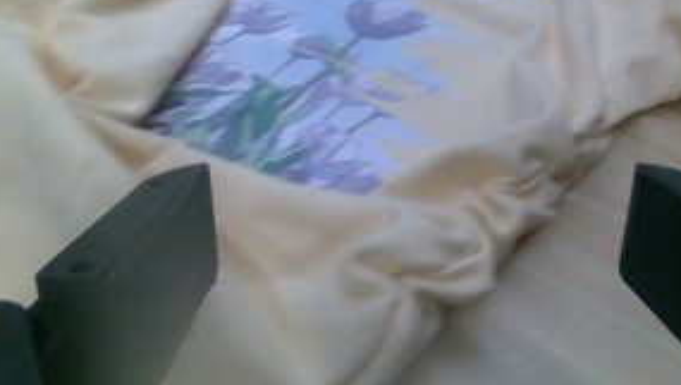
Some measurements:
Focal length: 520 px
In the depth comparison of the spot at [247, 118] and the spot at [469, 245], the closer one is the spot at [469, 245].
The estimated depth of the spot at [168, 82] from the camera is 0.204 m.
The spot at [335, 223] appears at a camera distance of 0.141 m.
For the spot at [84, 252] versus the spot at [366, 29], closer to the camera is the spot at [84, 252].
The spot at [118, 32] has a depth from the camera of 0.213 m.
The estimated distance from the spot at [168, 82] to the spot at [335, 223] is 0.105 m.
